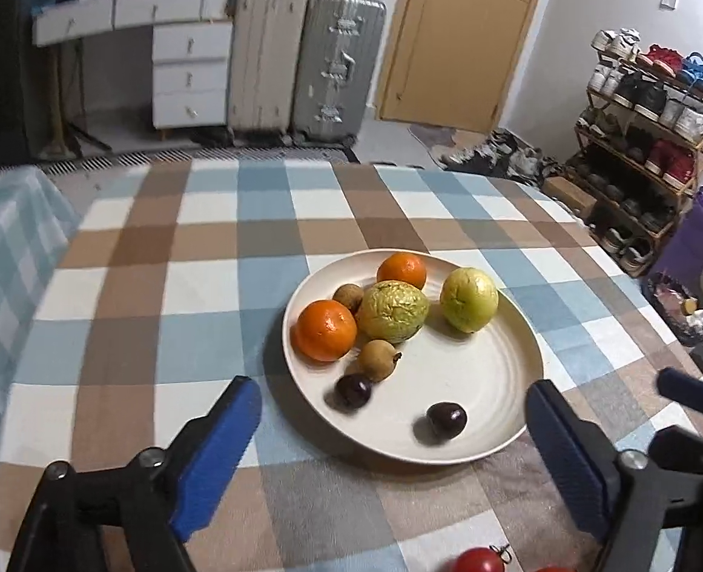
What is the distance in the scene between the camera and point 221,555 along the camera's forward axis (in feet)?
0.505

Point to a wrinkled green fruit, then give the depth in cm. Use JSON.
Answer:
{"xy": [393, 311], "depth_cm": 25.3}

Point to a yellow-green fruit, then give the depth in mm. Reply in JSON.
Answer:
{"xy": [469, 300], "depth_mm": 275}

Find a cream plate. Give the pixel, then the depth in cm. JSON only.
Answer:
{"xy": [481, 378], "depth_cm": 26.7}

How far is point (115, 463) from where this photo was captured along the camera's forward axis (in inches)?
6.97

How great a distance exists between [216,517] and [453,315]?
22.3 cm

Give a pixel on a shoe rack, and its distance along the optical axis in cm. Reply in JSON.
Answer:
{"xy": [654, 142], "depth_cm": 114.3}

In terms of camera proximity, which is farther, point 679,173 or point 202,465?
point 679,173

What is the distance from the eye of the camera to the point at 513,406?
0.803 feet

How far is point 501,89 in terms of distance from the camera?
7.260ft

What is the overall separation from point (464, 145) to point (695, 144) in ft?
4.688

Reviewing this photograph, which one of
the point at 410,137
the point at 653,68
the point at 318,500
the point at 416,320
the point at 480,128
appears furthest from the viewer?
the point at 480,128

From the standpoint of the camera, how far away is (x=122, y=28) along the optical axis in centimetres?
104.6

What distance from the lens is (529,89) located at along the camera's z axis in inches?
82.34

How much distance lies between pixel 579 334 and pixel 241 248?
0.347 m

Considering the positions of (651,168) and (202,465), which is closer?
(202,465)

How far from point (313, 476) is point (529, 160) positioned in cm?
208.3

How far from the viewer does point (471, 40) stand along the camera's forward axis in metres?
1.913

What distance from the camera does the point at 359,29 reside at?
1334mm

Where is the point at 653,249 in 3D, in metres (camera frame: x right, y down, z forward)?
(1.289, -0.151, 1.214)

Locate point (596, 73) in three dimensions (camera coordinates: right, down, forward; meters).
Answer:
(1.106, -0.994, 1.235)
